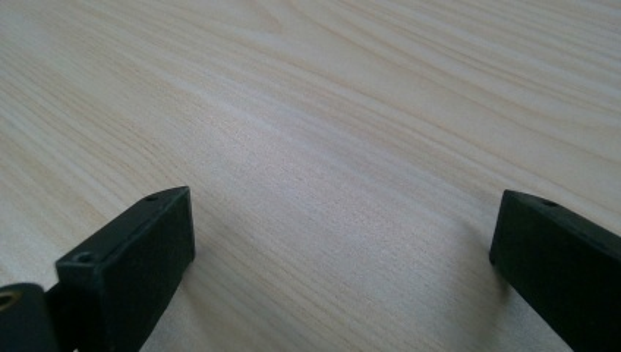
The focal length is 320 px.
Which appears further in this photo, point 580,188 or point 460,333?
point 580,188

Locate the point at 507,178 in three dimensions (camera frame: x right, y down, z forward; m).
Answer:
(0.069, 0.001, 0.110)

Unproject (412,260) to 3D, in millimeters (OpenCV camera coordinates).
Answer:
(31, 26, 98)

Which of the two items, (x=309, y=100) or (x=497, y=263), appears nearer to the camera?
(x=497, y=263)

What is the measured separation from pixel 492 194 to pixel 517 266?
1.49 inches

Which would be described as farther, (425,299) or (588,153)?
(588,153)

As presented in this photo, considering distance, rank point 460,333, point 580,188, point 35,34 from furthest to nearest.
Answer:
1. point 35,34
2. point 580,188
3. point 460,333

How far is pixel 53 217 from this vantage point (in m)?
0.104

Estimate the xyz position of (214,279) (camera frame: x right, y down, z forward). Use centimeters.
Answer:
(-2.9, 3.1, 9.5)

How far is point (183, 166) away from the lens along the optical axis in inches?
4.44

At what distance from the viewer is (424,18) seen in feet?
0.489

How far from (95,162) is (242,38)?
3.11 inches

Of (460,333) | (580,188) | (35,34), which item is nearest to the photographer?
(460,333)

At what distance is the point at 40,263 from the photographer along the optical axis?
0.097 metres

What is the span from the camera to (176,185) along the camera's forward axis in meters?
0.109

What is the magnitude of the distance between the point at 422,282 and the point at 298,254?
1.50 inches

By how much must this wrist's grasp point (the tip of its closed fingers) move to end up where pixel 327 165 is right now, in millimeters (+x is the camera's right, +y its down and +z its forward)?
(-3, -10, 1)

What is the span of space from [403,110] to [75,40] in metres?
0.148

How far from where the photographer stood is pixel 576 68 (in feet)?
0.440

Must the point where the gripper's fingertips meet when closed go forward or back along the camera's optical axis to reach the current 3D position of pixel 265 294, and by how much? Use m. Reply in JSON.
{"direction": "back", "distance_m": 0.019}

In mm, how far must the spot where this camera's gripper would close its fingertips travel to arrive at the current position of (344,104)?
37

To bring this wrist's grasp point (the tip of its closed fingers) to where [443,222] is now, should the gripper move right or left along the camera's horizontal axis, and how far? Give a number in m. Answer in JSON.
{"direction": "right", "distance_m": 0.034}

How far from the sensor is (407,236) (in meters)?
0.101

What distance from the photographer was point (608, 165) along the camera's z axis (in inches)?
4.42

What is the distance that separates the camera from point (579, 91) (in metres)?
0.128

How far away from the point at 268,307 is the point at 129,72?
112 mm

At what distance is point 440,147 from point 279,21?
0.306ft
